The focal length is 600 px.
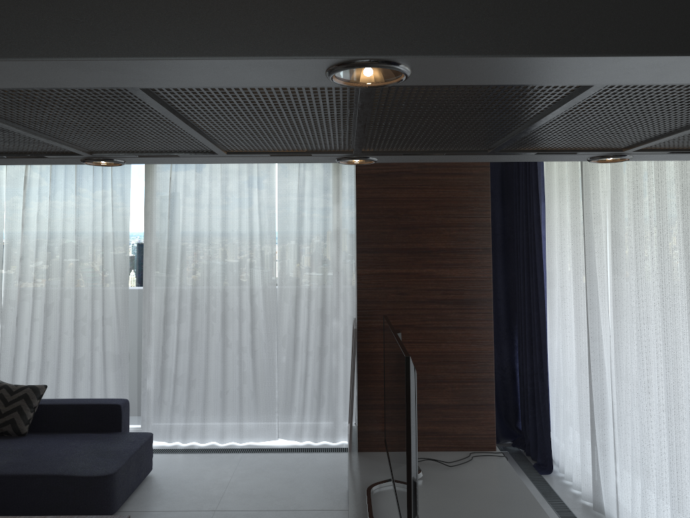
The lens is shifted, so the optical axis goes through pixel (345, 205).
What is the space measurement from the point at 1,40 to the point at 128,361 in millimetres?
5291

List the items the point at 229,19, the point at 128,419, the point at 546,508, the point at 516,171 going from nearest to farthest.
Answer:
1. the point at 229,19
2. the point at 546,508
3. the point at 128,419
4. the point at 516,171

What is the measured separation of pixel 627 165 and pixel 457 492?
6.36ft

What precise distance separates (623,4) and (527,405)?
490 centimetres

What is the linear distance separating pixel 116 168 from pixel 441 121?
5.18m

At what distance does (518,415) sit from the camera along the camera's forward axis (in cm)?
506

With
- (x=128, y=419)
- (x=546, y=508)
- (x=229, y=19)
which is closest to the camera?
(x=229, y=19)

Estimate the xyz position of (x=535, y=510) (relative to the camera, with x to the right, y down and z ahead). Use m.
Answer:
(0.85, 1.36, 2.65)

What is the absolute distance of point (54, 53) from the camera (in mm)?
343

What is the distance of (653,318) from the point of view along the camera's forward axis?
3.02 m

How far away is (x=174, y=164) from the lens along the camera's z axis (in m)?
5.20

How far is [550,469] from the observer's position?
14.4 feet

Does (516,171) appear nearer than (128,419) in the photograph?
No

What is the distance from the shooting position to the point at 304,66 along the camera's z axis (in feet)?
1.18

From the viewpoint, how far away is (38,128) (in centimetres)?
56

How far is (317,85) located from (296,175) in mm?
4854

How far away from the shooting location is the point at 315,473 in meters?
4.40

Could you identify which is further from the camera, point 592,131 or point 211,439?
point 211,439

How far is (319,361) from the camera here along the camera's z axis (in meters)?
5.08

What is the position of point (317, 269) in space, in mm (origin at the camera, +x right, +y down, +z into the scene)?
(-238, 555, 5195)

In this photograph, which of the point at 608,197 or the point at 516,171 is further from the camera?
the point at 516,171

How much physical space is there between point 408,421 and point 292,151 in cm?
167

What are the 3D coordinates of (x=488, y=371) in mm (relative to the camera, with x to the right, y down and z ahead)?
(831, 955, 3438)
